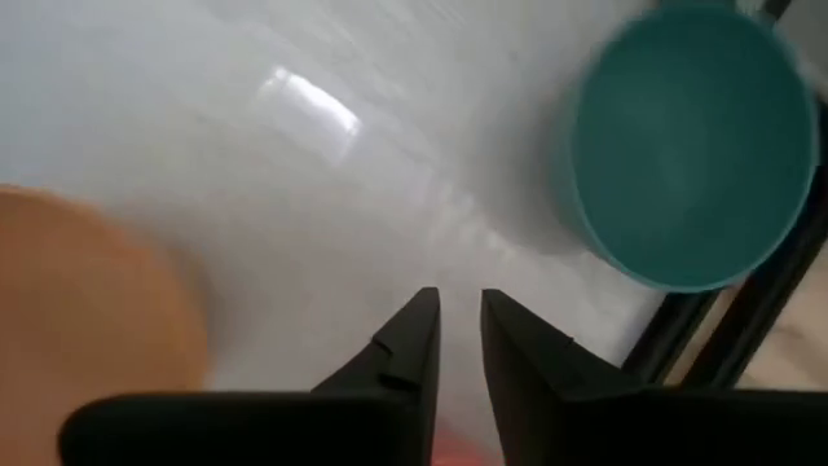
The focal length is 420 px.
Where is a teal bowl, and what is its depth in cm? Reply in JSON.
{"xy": [694, 143], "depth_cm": 28.3}
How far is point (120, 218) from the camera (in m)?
0.254
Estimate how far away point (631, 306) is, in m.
0.309
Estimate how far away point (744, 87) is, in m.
0.258
